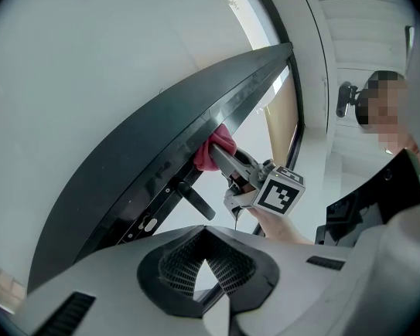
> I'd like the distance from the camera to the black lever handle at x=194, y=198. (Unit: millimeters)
Maybe 220 millimeters.
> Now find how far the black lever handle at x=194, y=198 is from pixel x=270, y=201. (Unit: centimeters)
Somewhere around 13.8 centimeters.
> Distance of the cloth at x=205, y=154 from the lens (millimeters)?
It's about 245 millimeters away.
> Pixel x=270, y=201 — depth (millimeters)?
I'd say 188 millimeters.
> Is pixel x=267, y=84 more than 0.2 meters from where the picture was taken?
Yes
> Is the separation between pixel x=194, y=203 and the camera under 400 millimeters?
Yes
